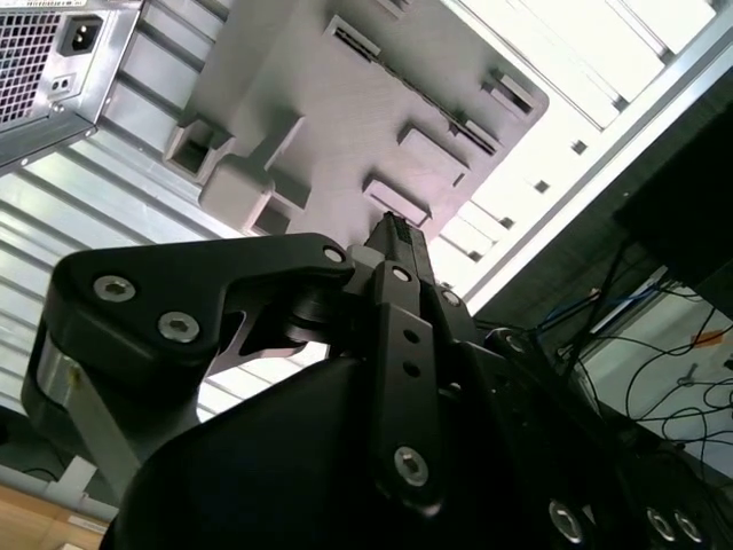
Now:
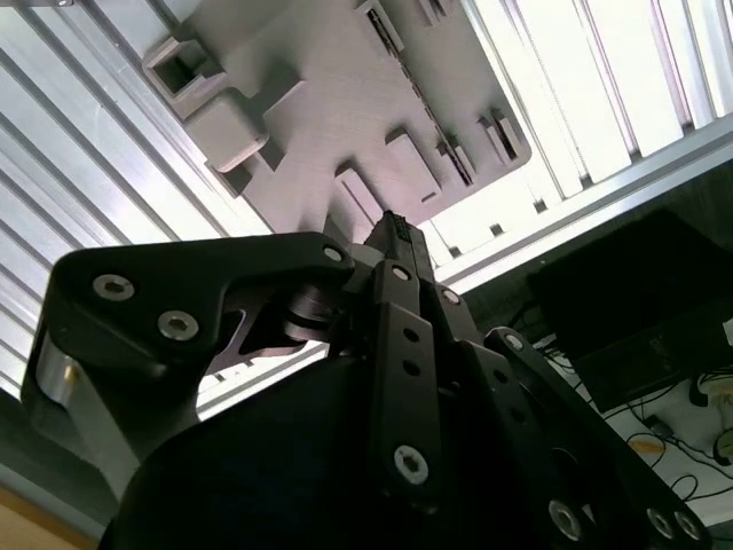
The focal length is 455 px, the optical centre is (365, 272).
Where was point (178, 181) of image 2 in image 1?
hidden
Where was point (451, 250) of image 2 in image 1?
[503, 222]
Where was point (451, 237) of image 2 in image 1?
[498, 209]
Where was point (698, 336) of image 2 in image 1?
out of view
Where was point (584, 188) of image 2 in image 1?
[621, 111]
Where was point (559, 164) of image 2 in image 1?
[584, 98]
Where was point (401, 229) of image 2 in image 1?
[401, 230]
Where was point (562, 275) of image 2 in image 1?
[653, 201]
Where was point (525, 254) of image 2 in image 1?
[581, 201]
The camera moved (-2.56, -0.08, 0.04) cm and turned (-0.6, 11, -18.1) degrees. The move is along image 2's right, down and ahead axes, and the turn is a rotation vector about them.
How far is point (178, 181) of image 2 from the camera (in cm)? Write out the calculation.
In image 1: hidden, so can't triangulate
Estimated depth ≈ 37.0 cm
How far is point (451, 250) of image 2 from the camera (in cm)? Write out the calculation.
In image 1: (503, 222)
Lens distortion: small
With the camera's turn undone = (503, 222) rotated by (0.6, -11, 18.1) degrees = (422, 250)
Disparity in x = 422 - 451 = -29 px
Pixels from centre = 422 - 365 = 57 px
Depth = (focal length × move right - pixels from centre × move ahead) / disparity = (455 × (-2.56) - 57 × 0.04) / (-29) = (-1164.8 - 2.28) / (-29) = -1167.08 / (-29) = 40.2 cm
